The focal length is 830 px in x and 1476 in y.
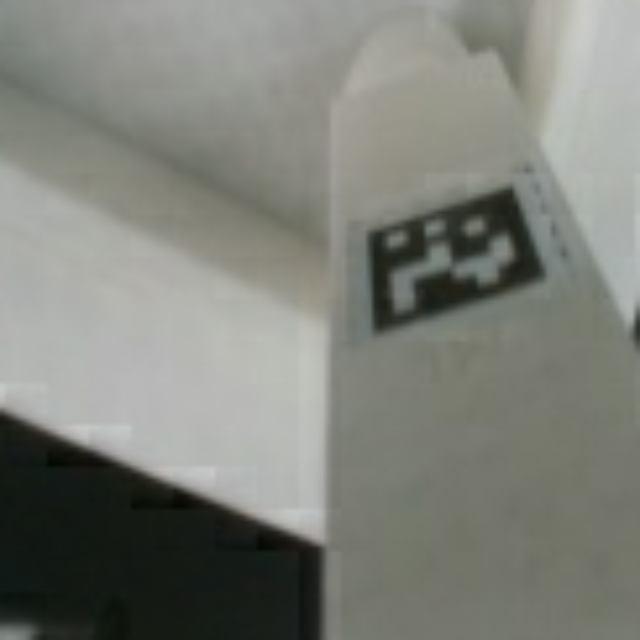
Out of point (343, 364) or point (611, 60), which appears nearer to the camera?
point (343, 364)

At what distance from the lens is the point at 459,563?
2.59 inches

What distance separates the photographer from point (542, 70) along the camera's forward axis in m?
0.162

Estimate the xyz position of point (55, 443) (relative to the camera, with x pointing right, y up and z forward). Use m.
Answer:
(-0.060, -0.016, 0.201)

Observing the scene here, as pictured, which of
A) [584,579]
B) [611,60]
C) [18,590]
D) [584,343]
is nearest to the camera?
[584,579]

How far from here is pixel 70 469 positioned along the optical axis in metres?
0.202

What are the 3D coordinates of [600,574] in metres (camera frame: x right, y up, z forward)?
(0.021, -0.011, 0.061)

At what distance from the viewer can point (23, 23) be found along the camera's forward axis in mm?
177

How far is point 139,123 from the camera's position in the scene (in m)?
0.182

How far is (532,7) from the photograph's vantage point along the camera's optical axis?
0.175m

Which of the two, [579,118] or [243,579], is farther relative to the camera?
[243,579]

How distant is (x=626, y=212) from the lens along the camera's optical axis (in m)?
0.161

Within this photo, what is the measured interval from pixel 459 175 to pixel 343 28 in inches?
2.60

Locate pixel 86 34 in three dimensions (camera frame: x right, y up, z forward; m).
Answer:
(-0.047, 0.033, 0.178)

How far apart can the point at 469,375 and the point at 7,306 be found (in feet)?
0.357

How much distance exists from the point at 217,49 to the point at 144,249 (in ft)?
0.097

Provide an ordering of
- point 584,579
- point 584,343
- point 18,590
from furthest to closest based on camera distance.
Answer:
1. point 18,590
2. point 584,343
3. point 584,579

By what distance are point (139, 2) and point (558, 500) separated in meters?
0.131

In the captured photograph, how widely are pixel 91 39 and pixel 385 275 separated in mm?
98

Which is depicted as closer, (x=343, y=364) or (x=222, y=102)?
(x=343, y=364)

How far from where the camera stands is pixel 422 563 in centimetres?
6.7

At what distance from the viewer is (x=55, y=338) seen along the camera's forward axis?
165 millimetres

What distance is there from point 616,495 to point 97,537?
0.161 meters
